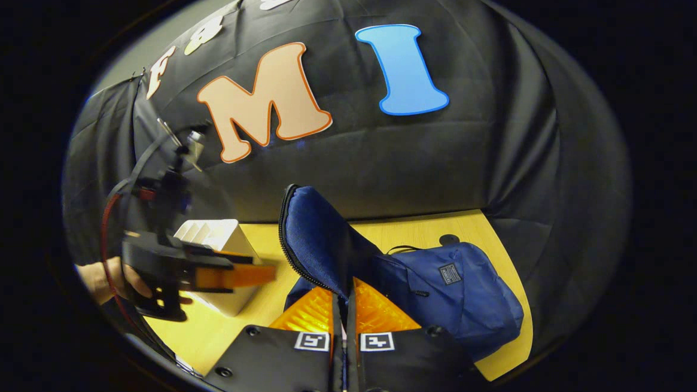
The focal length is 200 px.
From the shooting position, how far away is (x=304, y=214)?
4.85 inches

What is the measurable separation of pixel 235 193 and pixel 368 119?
1.784 ft

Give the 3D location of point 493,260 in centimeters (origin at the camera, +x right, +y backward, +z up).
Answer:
(32.7, -31.9, -16.2)

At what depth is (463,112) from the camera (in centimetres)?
33.9

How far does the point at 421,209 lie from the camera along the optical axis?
518 millimetres

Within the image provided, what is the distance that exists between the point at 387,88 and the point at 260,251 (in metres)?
0.639

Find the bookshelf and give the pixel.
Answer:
[222, 236]

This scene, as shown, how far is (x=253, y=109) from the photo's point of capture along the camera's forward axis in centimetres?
41.0

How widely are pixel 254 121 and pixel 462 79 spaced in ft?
1.723

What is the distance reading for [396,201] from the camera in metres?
0.518

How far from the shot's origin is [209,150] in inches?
20.35

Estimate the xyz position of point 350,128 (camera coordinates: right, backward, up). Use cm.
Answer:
(0.4, -41.7, 17.6)

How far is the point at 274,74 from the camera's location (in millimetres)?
350

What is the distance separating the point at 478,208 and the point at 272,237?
2.253 feet

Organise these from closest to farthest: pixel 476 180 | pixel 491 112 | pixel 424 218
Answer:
pixel 491 112, pixel 476 180, pixel 424 218

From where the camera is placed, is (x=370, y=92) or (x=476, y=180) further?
(x=476, y=180)

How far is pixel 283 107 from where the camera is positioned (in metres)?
0.403

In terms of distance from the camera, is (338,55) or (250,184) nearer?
(338,55)

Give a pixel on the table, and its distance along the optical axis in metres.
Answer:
(264,296), 0.384 metres
